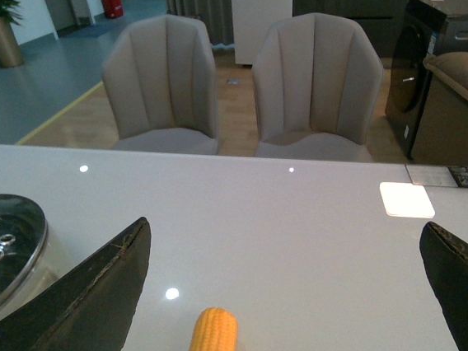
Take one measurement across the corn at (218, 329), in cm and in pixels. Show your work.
Real span ≈ 5.0 cm
Edges: (194, 329), (237, 329)
Apparent span = 237 − 194 = 43 px
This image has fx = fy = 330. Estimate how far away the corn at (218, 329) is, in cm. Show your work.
Depth = focal length × real span ÷ apparent span = 330 × 5.0 ÷ 43 = 38.4 cm
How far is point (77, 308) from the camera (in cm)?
6.6
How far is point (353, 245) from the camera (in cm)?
54.8
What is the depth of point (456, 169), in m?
0.715
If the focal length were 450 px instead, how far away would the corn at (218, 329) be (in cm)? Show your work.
Depth = focal length × real span ÷ apparent span = 450 × 5.0 ÷ 43 = 52.3 cm
